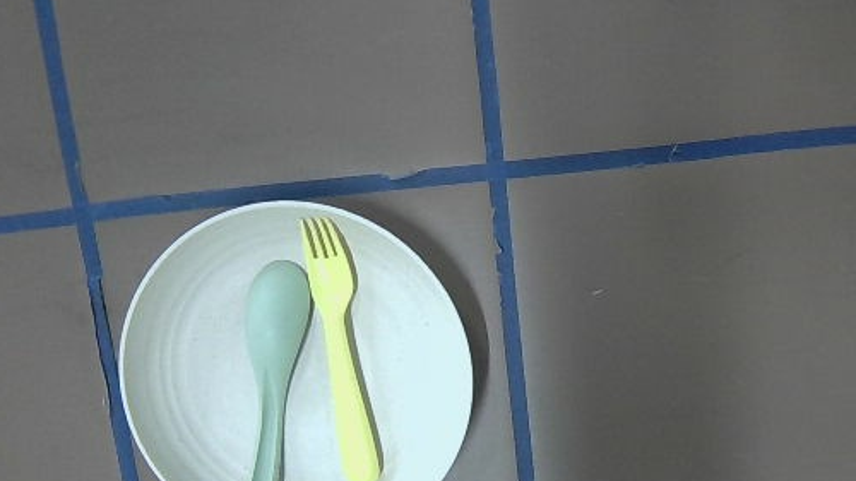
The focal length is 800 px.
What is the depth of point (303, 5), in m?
0.432
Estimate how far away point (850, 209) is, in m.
0.445
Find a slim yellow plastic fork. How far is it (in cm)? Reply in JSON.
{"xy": [331, 273], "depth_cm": 44.8}
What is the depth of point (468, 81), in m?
0.437
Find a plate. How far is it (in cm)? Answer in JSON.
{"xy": [187, 375], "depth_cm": 46.4}
